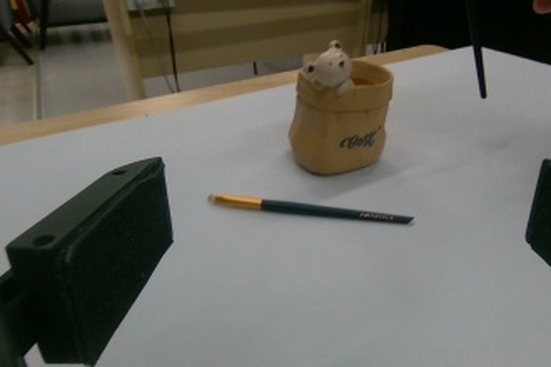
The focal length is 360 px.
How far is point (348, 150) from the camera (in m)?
0.292
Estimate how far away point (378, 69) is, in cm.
31.2
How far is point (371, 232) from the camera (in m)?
0.251
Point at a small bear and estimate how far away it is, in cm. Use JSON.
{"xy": [329, 70], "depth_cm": 25.2}
